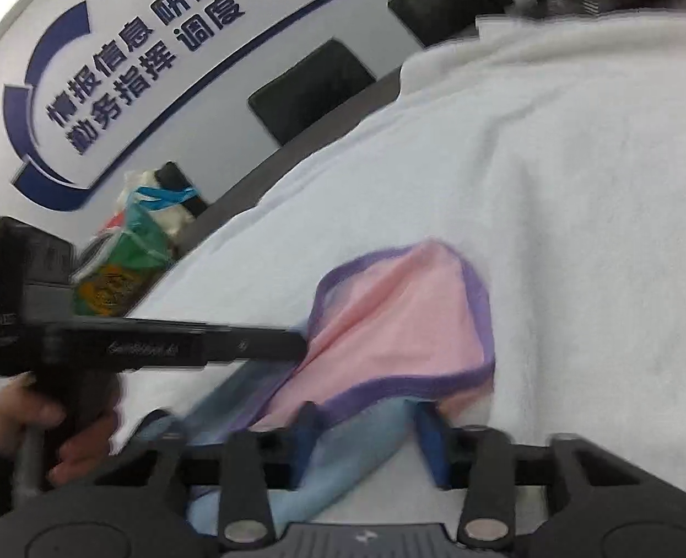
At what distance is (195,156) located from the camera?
2.423 meters

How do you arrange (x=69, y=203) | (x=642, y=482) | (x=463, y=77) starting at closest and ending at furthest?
(x=642, y=482)
(x=463, y=77)
(x=69, y=203)

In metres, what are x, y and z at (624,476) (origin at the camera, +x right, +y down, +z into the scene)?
(0.055, 0.038, 0.060)

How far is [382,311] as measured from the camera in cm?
20.4

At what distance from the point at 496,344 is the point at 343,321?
0.262 ft

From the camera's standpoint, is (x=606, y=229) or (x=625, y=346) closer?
(x=625, y=346)

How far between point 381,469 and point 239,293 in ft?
0.901

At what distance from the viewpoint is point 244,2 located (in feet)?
6.836

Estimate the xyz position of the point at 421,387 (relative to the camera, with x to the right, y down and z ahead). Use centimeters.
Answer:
(3.0, 4.1, 14.9)

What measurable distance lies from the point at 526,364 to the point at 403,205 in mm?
190

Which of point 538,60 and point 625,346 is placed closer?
point 625,346

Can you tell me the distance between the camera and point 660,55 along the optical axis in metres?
0.247

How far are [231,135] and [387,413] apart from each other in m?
2.568

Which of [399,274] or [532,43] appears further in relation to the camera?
[532,43]

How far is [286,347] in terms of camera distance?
19.3cm

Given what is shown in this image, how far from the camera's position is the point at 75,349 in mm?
151

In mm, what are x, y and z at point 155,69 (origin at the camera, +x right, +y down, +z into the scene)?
(-1178, -1322, 2141)

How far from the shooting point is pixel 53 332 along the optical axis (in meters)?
0.150

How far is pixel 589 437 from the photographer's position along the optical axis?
0.108 meters

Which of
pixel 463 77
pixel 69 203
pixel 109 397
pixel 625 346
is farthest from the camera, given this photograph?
pixel 69 203

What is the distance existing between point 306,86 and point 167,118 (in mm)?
1247

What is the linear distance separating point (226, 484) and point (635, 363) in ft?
0.434

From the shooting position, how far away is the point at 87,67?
200.8 centimetres
